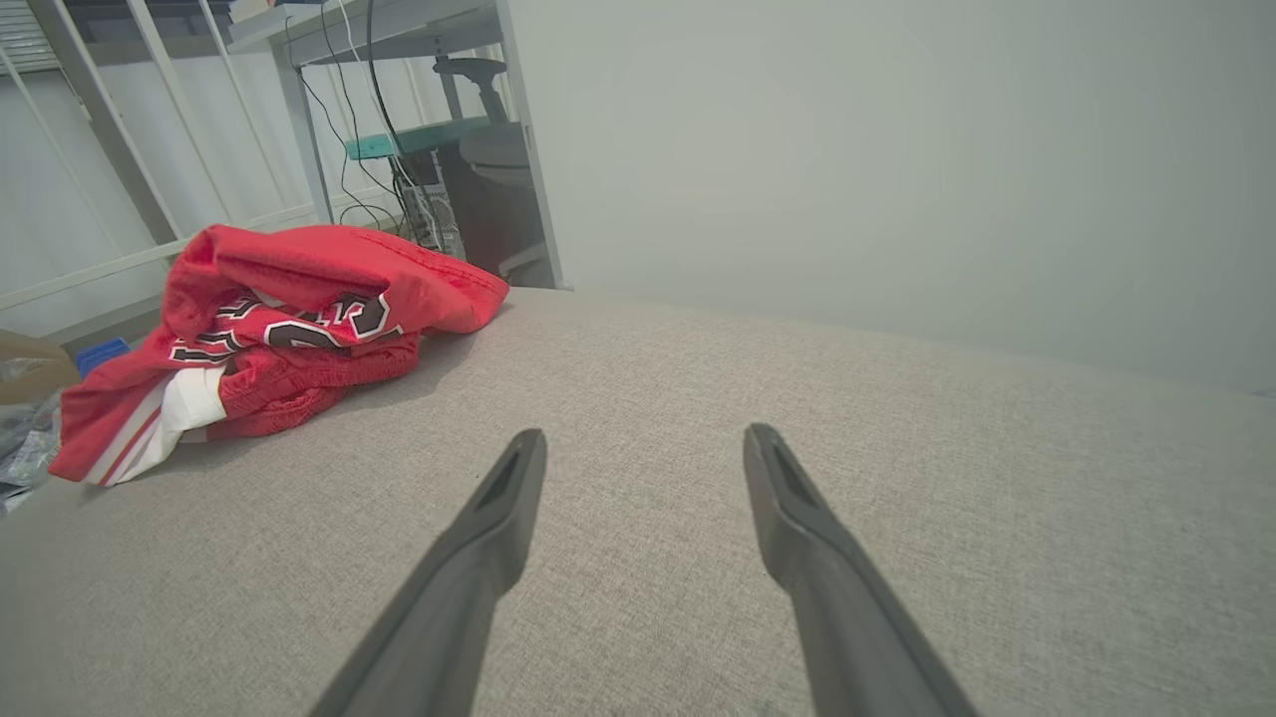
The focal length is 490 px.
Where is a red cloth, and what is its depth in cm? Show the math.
Position in the image: (365, 290)
Edge pixels: (230, 227), (294, 425)
Size in the image = sqrt((294 - 230)^2 + (425 - 227)^2) = 208 px
Physical size: about 13.3 cm
Distance = focal length * physical size / size in the image = 490 * 13.3 / 208 = 31.3 cm
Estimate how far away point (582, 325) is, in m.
0.422
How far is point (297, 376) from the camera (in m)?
0.321
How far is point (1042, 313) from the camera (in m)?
0.509
